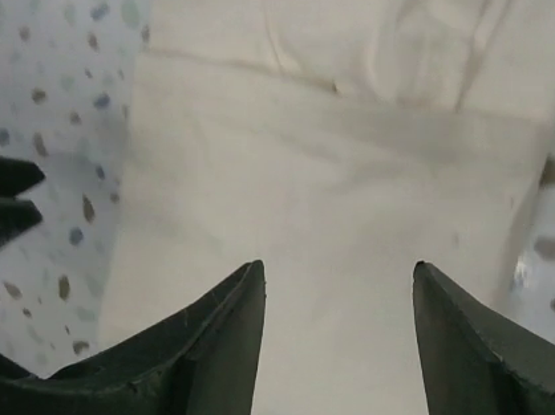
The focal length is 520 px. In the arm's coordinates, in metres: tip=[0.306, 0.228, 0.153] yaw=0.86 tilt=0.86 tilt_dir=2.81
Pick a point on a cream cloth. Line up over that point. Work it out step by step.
Cream cloth: pixel (353, 66)
Spot straight below the gripper: (444, 222)
Gap right in the picture ≈ -0.048 m
Gap up in the picture ≈ 0.082 m
Picture right, in the arm's axes = (cos(yaw), sin(yaw)) = (cos(0.86), sin(0.86)) = (0.652, 0.758)
Picture up, in the arm's axes = (-sin(yaw), cos(yaw)) = (-0.758, 0.652)
Move = gap right × picture right + gap up × picture up = -0.048 × (0.652, 0.758) + 0.082 × (-0.758, 0.652) = (-0.093, 0.017) m
Target = tip + move = (0.306, 0.228) + (-0.093, 0.017) = (0.213, 0.245) m
Distance to move = √((-0.093)² + 0.017²) = 0.095 m
Lined up already (within 0.02 m)? 0.095 ≥ 0.02, so no
